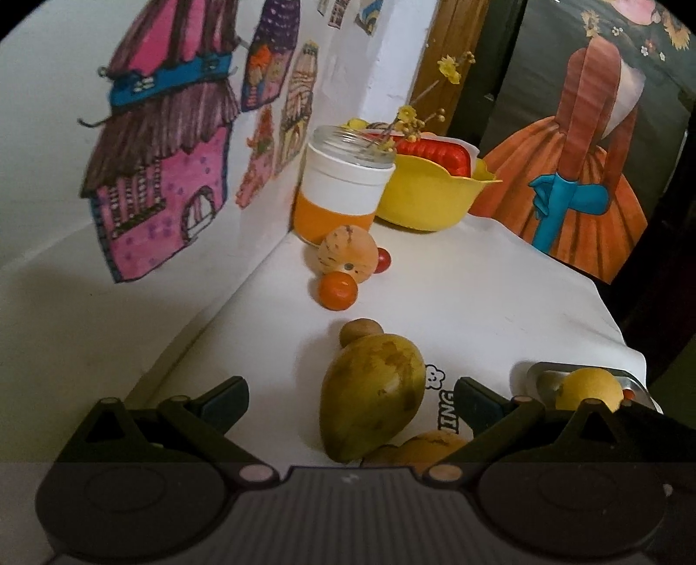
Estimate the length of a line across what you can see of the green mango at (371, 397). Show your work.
Real span ≈ 4.9 cm
Edge pixels: (323, 380), (416, 414)
Span in the image = √((416 − 323)² + (414 − 380)²) = 99 px
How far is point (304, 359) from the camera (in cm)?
20.4
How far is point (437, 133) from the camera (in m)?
0.473
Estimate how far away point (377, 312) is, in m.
0.262
